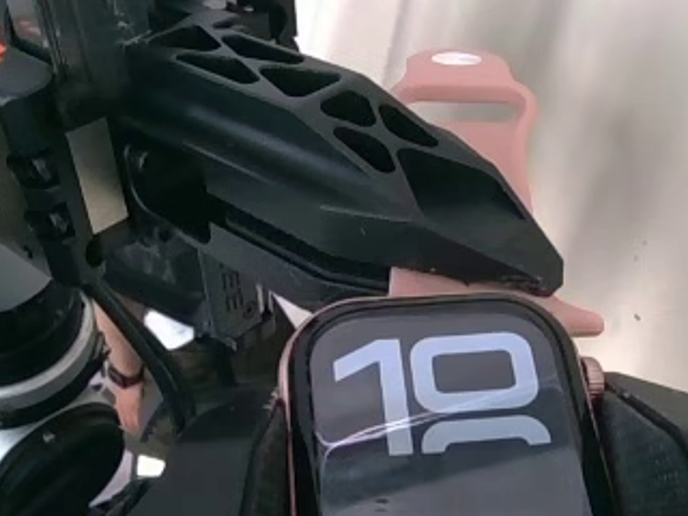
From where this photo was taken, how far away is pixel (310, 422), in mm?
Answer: 95 mm.
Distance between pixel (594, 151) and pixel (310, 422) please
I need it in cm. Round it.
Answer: 13 cm.
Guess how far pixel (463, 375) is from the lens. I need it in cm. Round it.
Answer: 10 cm.
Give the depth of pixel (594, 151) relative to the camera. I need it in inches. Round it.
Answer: 8 in.
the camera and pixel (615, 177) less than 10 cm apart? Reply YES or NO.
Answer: NO.
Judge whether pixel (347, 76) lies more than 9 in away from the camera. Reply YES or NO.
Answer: NO.
